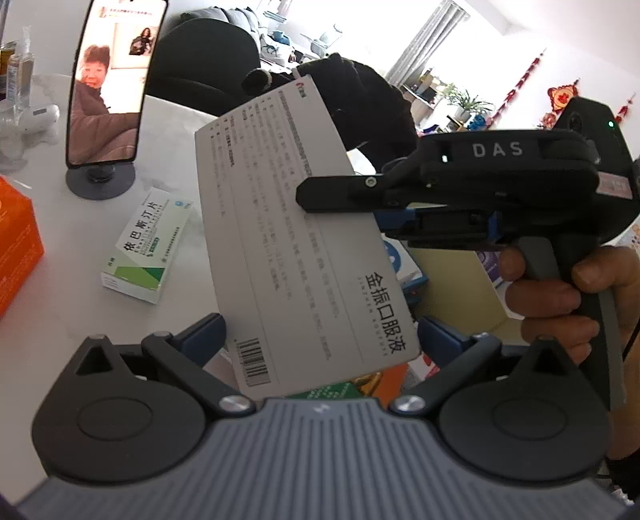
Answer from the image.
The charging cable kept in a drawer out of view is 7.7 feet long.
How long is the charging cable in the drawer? The charging cable is 7.7 feet long.
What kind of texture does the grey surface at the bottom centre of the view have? It has a ribbed texture of parallel ridges.
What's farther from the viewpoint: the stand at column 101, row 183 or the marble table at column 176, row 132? marble table
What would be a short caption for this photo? Gripper holding a white medicine box
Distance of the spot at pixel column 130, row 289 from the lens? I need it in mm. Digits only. 196
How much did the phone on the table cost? The photo doesn't show what the phone cost, so I can't tell.
